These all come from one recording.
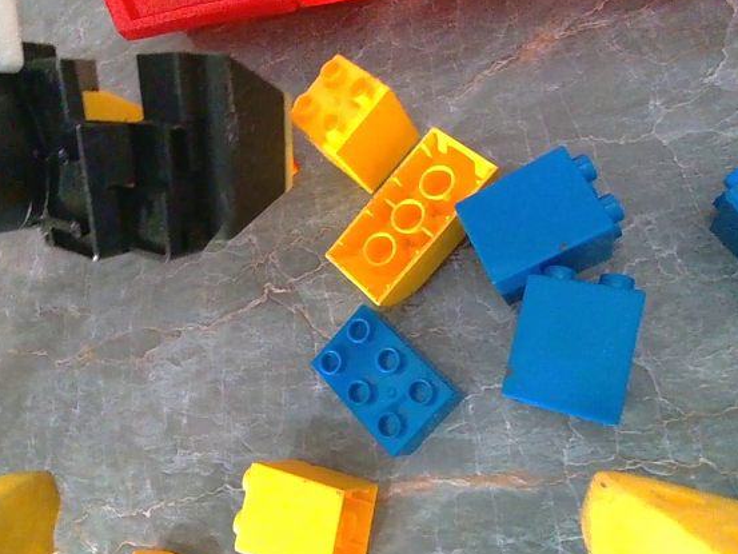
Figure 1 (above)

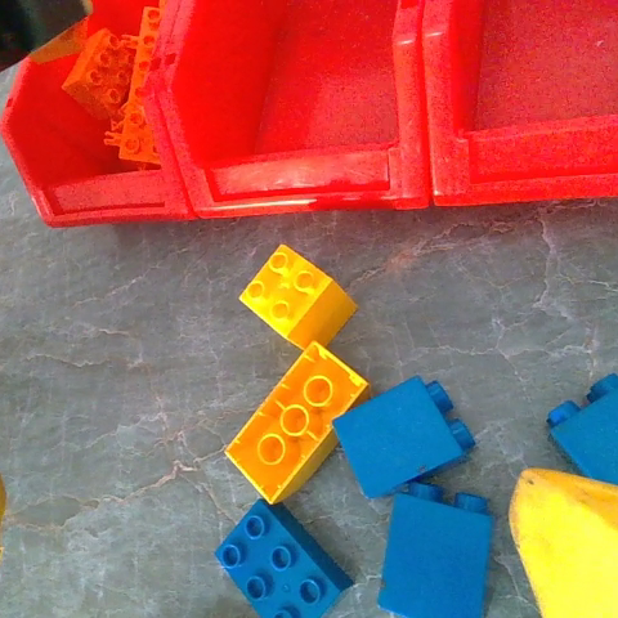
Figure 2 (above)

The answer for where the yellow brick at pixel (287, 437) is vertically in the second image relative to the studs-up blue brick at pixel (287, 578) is up.
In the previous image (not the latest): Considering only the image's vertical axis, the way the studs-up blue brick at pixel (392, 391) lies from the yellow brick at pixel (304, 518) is up.
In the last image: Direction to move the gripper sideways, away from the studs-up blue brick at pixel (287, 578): left.
